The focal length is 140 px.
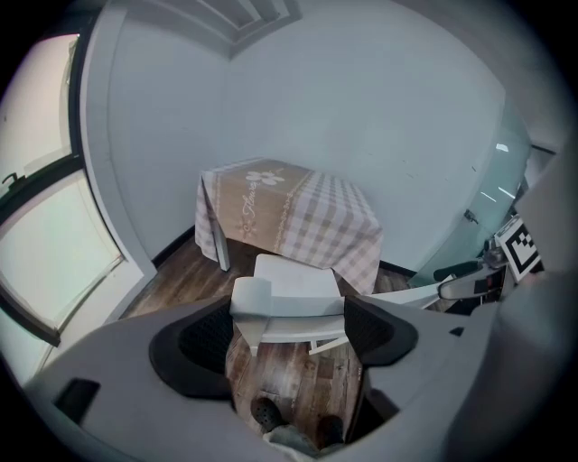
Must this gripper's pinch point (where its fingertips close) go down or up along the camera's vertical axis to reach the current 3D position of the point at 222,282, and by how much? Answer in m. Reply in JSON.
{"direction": "down", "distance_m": 0.320}

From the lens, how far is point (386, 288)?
1162 mm

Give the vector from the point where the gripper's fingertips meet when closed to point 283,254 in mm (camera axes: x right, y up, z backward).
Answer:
(-46, -53, -518)

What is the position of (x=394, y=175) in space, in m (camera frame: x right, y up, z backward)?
(0.772, 0.419, -0.844)

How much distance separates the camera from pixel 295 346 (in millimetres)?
673

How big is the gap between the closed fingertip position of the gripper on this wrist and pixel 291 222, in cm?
43.4

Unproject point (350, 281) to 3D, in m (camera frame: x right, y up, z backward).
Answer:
(0.283, -0.243, -0.600)

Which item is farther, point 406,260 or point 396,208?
point 406,260

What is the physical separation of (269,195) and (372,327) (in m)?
0.494

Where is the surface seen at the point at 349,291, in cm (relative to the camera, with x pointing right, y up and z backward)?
(50.5, -52.6, -107.1)

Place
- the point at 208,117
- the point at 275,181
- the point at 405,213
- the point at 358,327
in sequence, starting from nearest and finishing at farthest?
the point at 358,327 → the point at 275,181 → the point at 208,117 → the point at 405,213

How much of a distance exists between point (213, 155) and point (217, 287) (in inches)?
43.71

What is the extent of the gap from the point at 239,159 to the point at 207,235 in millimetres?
740

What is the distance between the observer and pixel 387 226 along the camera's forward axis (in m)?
1.086

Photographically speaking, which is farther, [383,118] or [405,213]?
[405,213]

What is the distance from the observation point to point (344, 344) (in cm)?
72.1

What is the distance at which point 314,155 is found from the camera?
36.14 inches

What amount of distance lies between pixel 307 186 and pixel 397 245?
118.6 centimetres

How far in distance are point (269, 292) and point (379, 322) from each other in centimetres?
7.5

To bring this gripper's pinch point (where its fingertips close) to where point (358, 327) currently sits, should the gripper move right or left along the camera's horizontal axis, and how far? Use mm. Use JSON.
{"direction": "right", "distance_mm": 39}

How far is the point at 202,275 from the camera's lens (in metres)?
0.885

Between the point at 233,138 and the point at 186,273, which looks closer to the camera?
the point at 186,273

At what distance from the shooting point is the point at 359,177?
3.042ft

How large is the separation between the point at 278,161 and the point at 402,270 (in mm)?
1743

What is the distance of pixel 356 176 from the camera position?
3.048ft

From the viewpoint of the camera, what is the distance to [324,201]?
0.508m

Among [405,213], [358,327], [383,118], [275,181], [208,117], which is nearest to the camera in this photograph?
[358,327]
